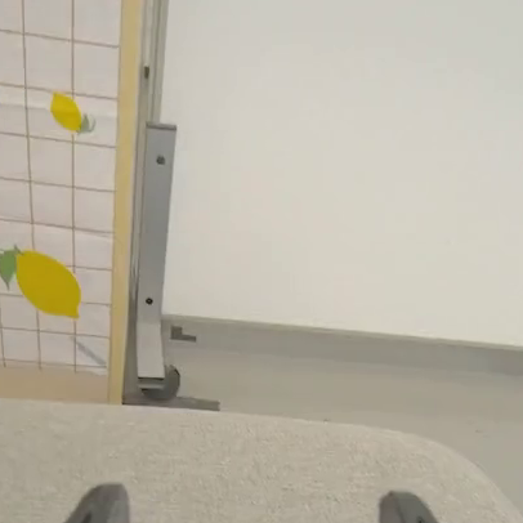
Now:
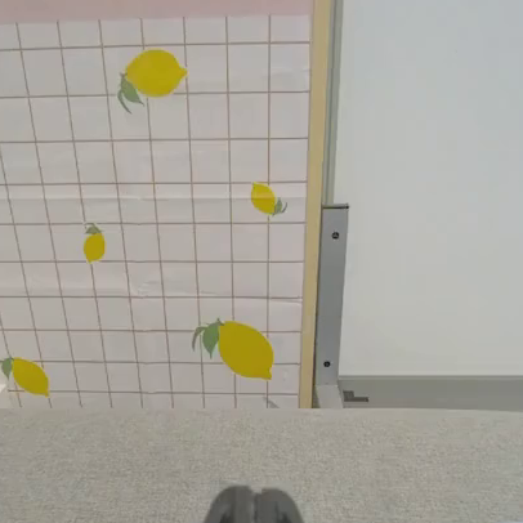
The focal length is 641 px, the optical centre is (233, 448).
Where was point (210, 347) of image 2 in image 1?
[6, 276]
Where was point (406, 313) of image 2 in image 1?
[233, 254]
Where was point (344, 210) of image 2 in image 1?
[171, 132]
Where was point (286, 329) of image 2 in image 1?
[95, 265]
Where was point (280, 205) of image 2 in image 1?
[86, 122]
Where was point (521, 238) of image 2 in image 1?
[353, 188]
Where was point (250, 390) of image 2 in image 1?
[55, 329]
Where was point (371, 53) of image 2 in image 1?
out of view
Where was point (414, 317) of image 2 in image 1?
[241, 259]
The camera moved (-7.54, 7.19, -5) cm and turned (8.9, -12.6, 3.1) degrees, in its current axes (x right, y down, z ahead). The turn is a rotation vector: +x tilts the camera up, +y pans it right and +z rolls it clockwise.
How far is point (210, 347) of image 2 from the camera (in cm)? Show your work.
Same point in image 1: (6, 276)
Lens distortion: small
Without the rotation = (6, 276) rotated by (-8.9, 12.6, -3.1) degrees = (154, 393)
Disparity in x = 154 - 210 = -56 px
Pixels from centre = 154 - 233 = -79 px
Depth = (focal length * move right - pixels from centre * move ahead) / disparity = (641 * (-7.54) - (-79) * (-5)) / (-56) = (-4833.14 - 395) / (-56) = -5228.14 / (-56) = 93.4 cm
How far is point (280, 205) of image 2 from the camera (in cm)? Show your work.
Same point in image 1: (86, 122)
Lens distortion: small
Without the rotation = (86, 122) rotated by (-8.9, 12.6, -3.1) degrees = (221, 250)
Disparity in x = 221 - 280 = -59 px
Pixels from centre = 221 - 233 = -12 px
Depth = (focal length * move right - pixels from centre * move ahead) / disparity = (641 * (-7.54) - (-12) * (-5)) / (-59) = (-4833.14 - 60) / (-59) = -4893.14 / (-59) = 82.9 cm
